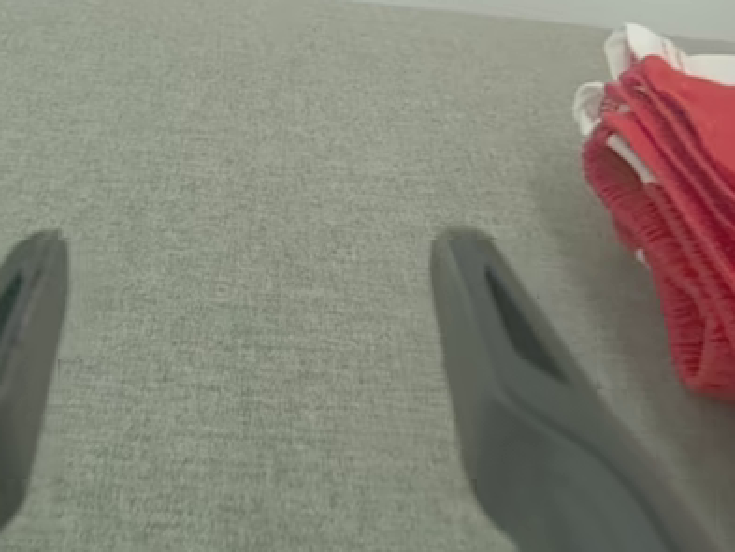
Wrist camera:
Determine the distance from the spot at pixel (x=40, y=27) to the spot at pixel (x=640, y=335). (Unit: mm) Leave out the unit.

262

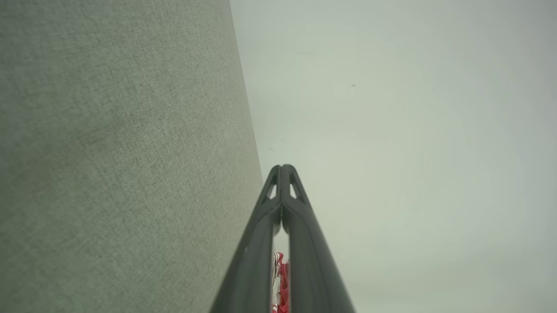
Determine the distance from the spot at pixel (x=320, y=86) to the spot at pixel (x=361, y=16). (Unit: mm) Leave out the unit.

152

